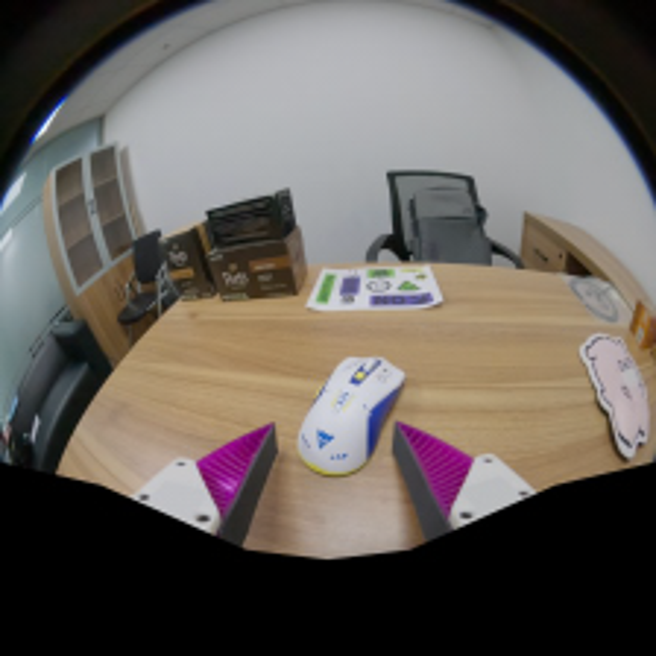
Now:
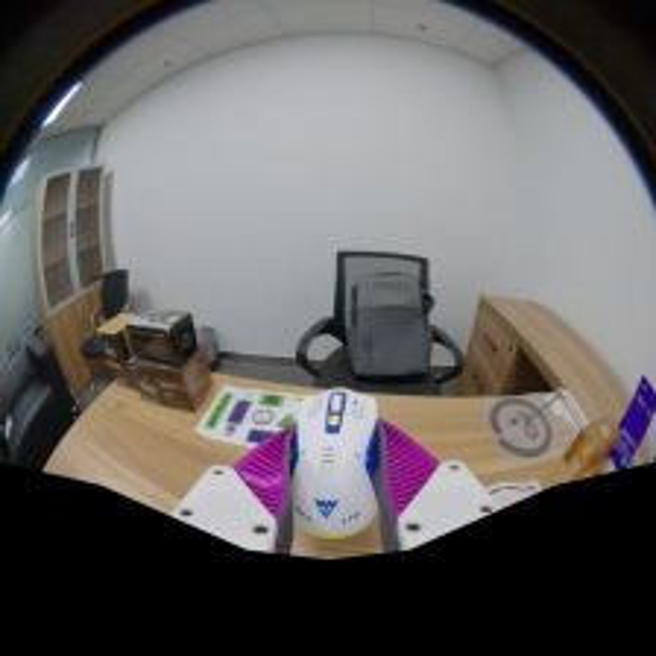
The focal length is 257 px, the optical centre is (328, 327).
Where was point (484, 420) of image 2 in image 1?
[567, 289]
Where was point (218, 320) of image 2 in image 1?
hidden
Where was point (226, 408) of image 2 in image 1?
[334, 285]
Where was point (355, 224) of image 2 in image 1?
[395, 151]
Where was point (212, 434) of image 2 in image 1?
[328, 307]
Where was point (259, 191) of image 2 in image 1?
[293, 130]
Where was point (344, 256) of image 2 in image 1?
[394, 176]
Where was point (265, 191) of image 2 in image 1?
[299, 129]
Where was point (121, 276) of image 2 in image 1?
[154, 238]
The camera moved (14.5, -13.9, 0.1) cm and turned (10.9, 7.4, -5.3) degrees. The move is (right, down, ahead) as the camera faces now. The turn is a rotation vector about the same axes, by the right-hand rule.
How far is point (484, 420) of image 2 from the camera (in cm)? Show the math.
Same point in image 1: (567, 289)
Lens distortion: too large to triangulate
Depth by eye ≈ 39.2 cm
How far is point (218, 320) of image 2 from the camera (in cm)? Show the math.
Same point in image 1: hidden, so can't triangulate
Depth by eye ≈ 179.2 cm
